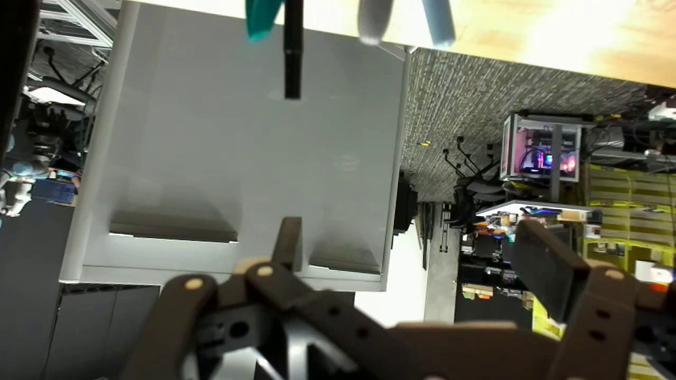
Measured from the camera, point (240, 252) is 1.31 m away.
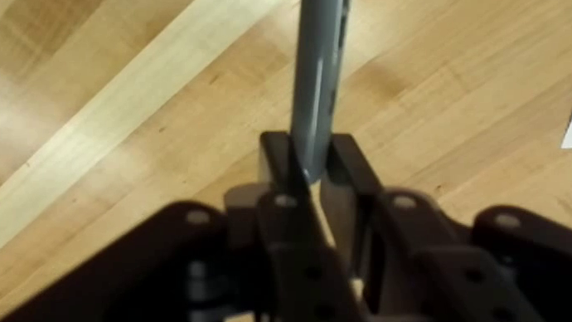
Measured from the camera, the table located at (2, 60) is 0.24 m away.
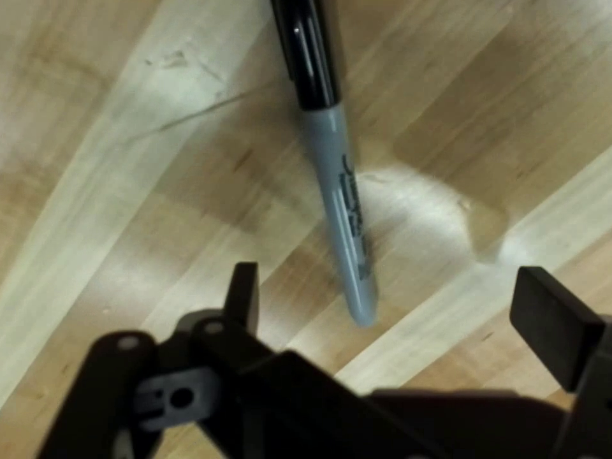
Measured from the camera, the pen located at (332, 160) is 0.15 m away.
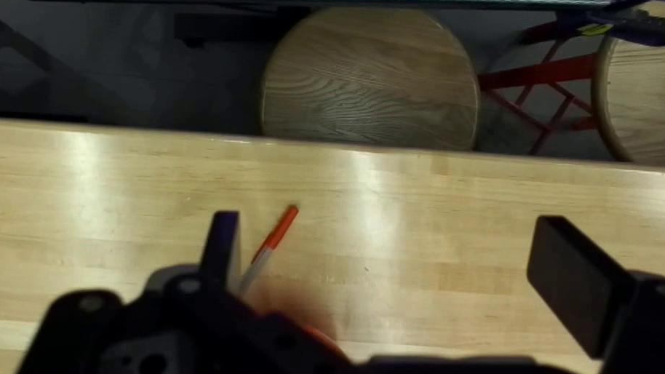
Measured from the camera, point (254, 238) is 0.49 m away.
